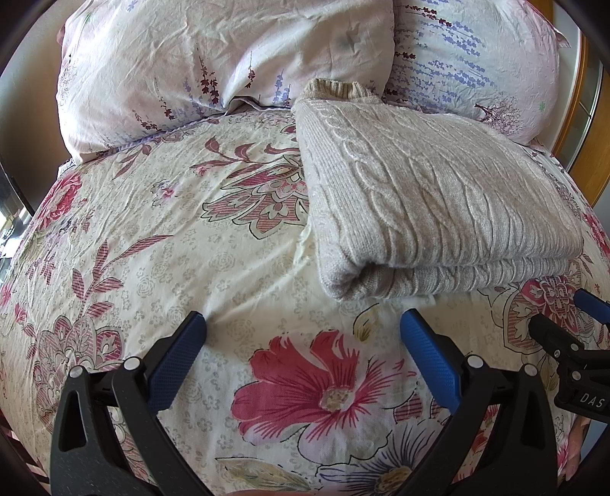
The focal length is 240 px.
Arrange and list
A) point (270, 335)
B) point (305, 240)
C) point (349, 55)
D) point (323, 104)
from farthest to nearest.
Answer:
point (349, 55) > point (323, 104) > point (305, 240) > point (270, 335)

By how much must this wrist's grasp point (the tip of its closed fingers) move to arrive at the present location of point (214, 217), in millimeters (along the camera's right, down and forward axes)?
(-62, -56, 23)

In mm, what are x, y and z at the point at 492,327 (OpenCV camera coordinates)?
(115, 48, 102)

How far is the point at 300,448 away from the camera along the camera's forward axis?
7.4 cm

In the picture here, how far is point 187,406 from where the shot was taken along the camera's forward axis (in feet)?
0.271

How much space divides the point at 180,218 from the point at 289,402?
14.0 centimetres

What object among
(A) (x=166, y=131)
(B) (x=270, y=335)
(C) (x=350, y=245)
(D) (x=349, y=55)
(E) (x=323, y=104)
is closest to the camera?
(C) (x=350, y=245)

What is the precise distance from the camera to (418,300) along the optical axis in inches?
4.54

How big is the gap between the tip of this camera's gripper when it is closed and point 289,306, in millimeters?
21

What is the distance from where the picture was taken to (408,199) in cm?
9.1

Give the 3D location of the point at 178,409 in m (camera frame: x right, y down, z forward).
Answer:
(-0.060, 0.077, 0.081)

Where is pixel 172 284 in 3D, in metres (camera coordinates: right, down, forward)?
(-0.076, 0.021, 0.120)

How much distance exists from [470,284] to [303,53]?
26.2cm

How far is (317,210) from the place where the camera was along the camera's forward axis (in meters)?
0.106

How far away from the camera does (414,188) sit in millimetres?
95

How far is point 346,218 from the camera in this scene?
91 mm

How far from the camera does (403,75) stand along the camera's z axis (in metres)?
0.245

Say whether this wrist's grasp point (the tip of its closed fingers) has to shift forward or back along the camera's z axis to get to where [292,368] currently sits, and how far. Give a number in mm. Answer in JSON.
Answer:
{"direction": "back", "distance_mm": 34}

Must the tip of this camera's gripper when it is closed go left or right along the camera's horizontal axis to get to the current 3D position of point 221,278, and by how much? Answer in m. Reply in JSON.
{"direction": "left", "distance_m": 0.045}

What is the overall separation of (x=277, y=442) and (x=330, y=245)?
0.089m

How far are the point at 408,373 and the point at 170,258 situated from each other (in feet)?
0.491

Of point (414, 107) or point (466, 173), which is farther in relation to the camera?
point (414, 107)

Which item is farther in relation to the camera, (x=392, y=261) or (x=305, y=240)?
(x=305, y=240)

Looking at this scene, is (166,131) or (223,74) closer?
(223,74)

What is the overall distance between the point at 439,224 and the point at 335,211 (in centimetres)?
4.7

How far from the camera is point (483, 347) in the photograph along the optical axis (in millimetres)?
95

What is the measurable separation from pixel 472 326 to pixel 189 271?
0.169m
